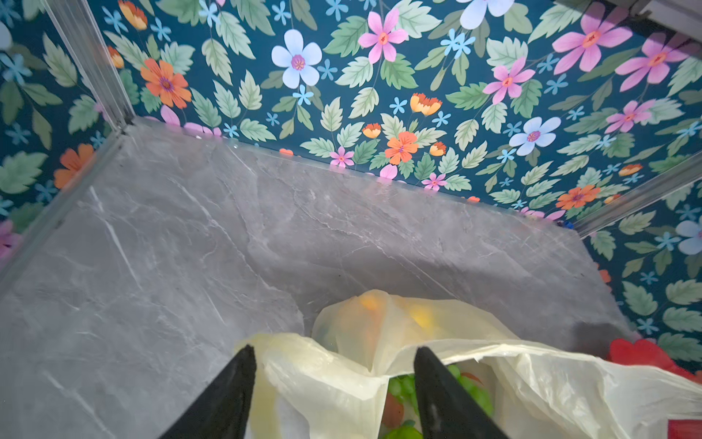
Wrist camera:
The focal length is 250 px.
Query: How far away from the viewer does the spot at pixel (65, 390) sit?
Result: Depth: 27.7 cm.
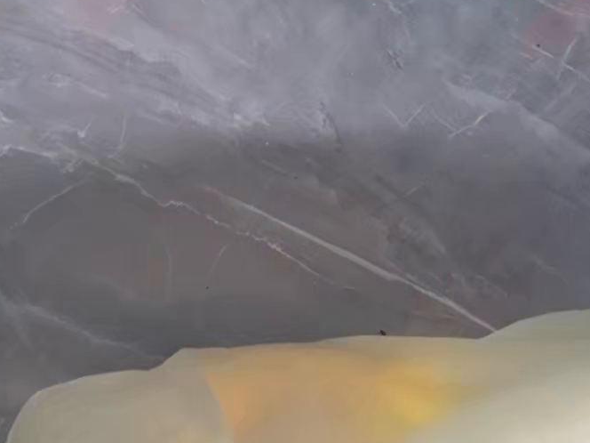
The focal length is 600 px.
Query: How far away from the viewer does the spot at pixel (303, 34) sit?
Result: Depth: 44.7 cm.
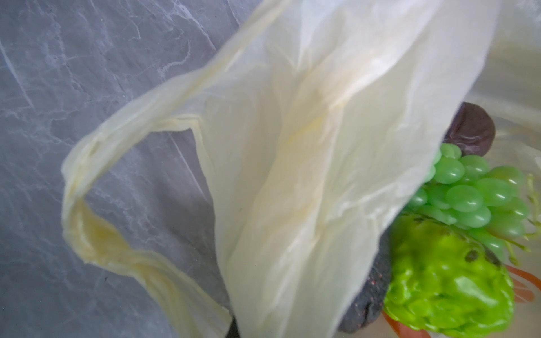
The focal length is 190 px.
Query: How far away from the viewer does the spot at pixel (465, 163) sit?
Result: Depth: 12.2 cm.
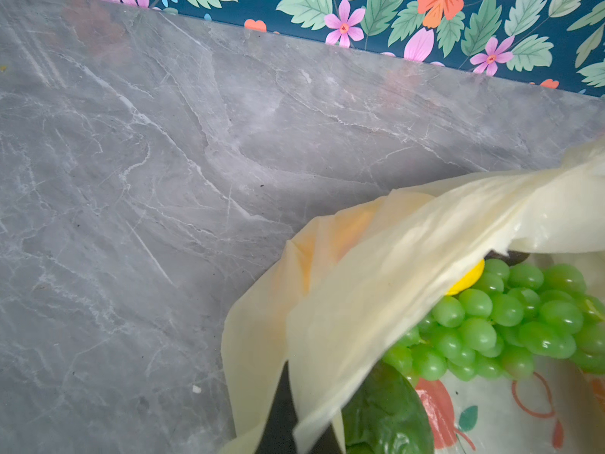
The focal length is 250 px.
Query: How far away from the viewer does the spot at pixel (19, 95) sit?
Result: Depth: 24.2 cm.
